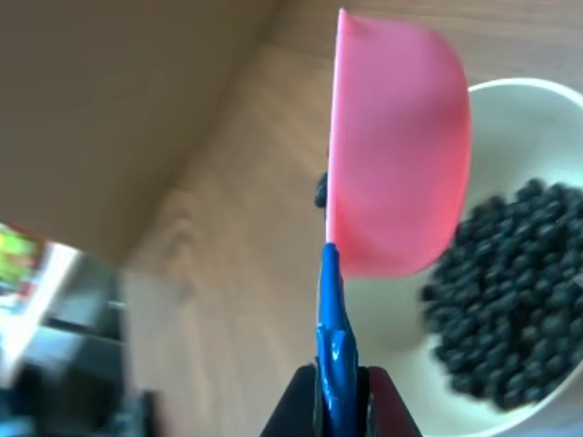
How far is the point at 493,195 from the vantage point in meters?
0.292

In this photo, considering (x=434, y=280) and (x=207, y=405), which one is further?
(x=207, y=405)

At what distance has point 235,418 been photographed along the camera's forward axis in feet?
1.668

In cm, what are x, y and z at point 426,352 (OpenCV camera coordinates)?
(7.5, 7.4, 28.2)

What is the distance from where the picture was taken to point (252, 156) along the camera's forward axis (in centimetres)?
72.0

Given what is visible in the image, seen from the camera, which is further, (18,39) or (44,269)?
(44,269)

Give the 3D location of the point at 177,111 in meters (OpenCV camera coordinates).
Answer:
(-0.195, -0.186, 0.925)

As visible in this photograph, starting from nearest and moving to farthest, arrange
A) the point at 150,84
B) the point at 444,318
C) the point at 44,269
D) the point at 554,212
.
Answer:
the point at 554,212, the point at 444,318, the point at 150,84, the point at 44,269

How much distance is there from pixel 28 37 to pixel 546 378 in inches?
33.50

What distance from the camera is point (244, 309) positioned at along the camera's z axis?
0.575 meters

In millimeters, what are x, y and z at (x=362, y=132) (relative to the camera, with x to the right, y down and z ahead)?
(17, -20, 120)

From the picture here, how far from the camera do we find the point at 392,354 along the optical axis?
27.6cm

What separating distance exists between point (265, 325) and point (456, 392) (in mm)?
293

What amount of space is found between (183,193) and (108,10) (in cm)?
30.9

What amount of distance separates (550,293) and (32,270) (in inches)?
94.66

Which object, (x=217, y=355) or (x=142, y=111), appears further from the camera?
(x=142, y=111)

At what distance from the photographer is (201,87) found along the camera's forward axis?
3.004 ft

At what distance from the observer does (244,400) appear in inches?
19.92

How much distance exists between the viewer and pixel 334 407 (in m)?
0.080

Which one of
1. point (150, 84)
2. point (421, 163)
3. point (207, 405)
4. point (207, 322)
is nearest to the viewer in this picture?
point (421, 163)

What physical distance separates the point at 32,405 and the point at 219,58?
2.108 m

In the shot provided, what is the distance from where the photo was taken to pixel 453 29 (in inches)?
17.82

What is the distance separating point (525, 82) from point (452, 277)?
0.376 feet
